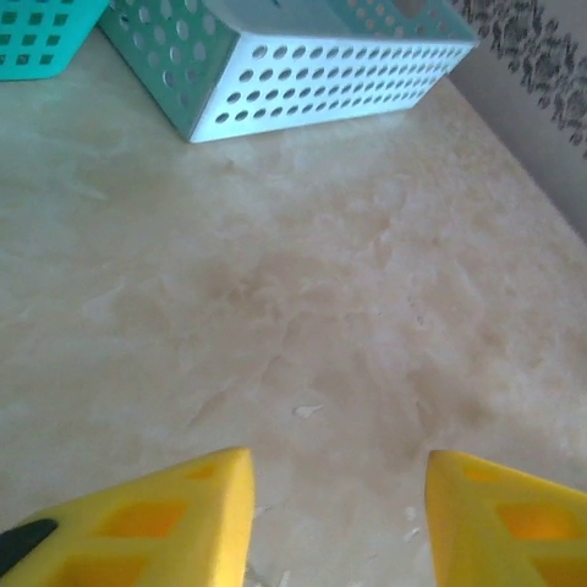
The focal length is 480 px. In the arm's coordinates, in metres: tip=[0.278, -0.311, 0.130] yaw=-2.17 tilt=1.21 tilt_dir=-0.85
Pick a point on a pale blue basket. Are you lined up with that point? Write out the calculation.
Pale blue basket: pixel (319, 73)
Spot straight below the gripper: (161, 562)
Offset right in the picture ≈ 0.015 m
Offset up in the picture ≈ 0.258 m
Picture right, in the arm's axes = (cos(yaw), sin(yaw)) = (cos(-2.17), sin(-2.17)) = (-0.564, -0.826)
Picture up, in the arm's axes = (-sin(yaw), cos(yaw)) = (0.826, -0.564)
Move = offset right · picture right + offset up · picture up = 0.015 · (-0.564, -0.826) + 0.258 · (0.826, -0.564) = (0.205, -0.158) m
New position = tip + move = (0.278, -0.311) + (0.205, -0.158) = (0.483, -0.469) m
Distance to move = √(0.205² + (-0.158)²) = 0.259 m
Lined up (within 0.02 m)? 0.259 ≥ 0.02, so no
